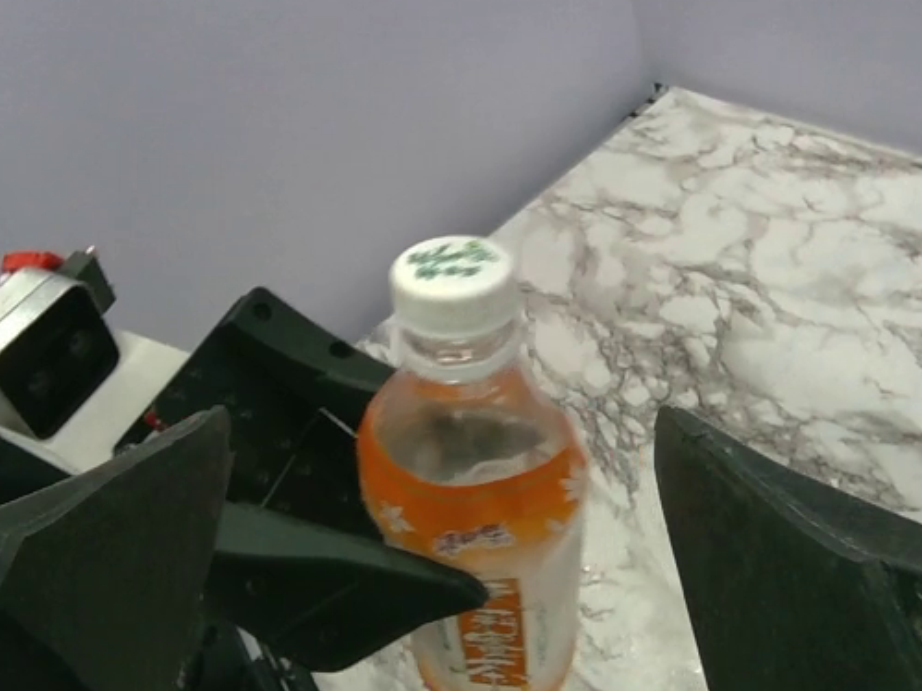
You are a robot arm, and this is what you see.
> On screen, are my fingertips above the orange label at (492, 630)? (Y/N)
Y.
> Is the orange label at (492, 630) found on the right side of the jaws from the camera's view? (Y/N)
Y.
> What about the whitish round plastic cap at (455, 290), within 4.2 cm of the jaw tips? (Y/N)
Y.
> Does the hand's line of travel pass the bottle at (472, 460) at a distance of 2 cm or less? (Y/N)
N.
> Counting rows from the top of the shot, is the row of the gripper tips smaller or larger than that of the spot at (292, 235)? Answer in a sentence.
The row number is larger for the gripper tips.
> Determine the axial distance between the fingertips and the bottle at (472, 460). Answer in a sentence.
Projected onto the approach axis, the distance from the fingertips to the bottle at (472, 460) comes to 1.1 cm.
